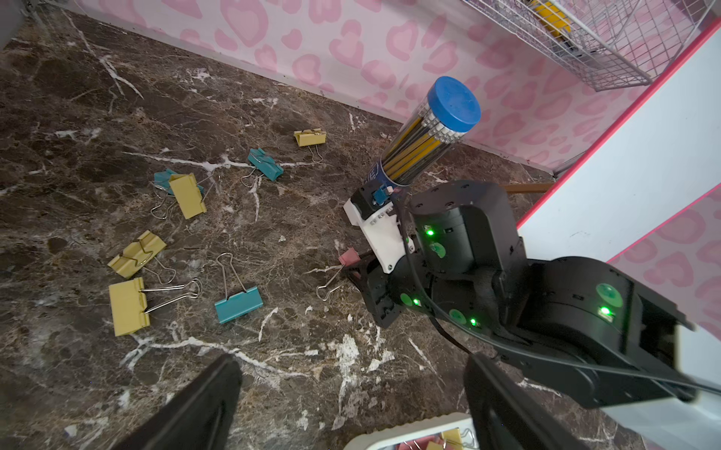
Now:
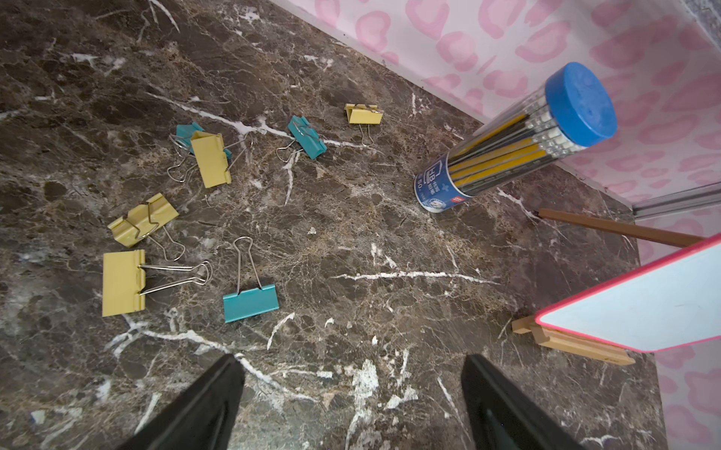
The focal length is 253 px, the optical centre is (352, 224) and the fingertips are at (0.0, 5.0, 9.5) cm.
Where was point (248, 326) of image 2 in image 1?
[239, 325]
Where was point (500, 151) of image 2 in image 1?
[412, 146]
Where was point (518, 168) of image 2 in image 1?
[428, 156]
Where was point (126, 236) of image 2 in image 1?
[126, 267]
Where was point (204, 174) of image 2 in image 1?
[183, 208]
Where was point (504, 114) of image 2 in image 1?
[410, 119]
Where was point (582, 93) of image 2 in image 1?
[449, 97]
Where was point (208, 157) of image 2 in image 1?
[185, 193]
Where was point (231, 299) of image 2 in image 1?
[221, 304]
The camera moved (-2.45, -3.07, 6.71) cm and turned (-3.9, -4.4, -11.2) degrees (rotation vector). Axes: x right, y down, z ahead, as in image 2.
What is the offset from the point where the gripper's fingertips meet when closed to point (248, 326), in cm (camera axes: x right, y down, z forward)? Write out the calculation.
Match in image 1: (239, 325)
Lens distortion: small
With the camera's turn undone = (239, 325) rotated by (3.9, 4.4, 11.2) degrees = (249, 282)
Parallax in y = 282 - 326 = -44 px
Pixels from centre = 282 - 224 = 58 px
Depth = (focal length · move down - pixels from centre · move ahead) / parallax = (253 · (-3.07) - 58 · 6.71) / (-44) = (-776.71 - 389.18) / (-44) = -1165.89 / (-44) = 26.5 cm
Right of the camera ≈ -10.9 cm
Down from the camera ≈ 10.1 cm
Offset = (right, down, depth) - fingertips = (-10.9, 10.1, 26.5) - (0.0, 5.0, 9.5) = (-10.9, 5.1, 17.0) cm
Between the fingers? no
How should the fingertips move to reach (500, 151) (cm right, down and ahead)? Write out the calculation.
Match in image 1: (412, 146)
Lens distortion: small
With the camera's turn undone = (412, 146) rotated by (3.9, 4.4, 11.2) degrees = (451, 141)
Parallax in x = 451 - 500 = -49 px
Pixels from centre = 451 - 352 = 99 px
Depth = (focal length · move right - pixels from centre · move ahead) / parallax = (253 · (-2.45) - 99 · 6.71) / (-49) = (-619.85 - 664.29) / (-49) = -1284.14 / (-49) = 26.2 cm
Right of the camera ≈ 15.4 cm
Down from the camera ≈ -7.1 cm
Offset = (right, down, depth) - fingertips = (15.4, -7.1, 26.2) - (0.0, 5.0, 9.5) = (15.4, -12.1, 16.7) cm
Between the fingers? no
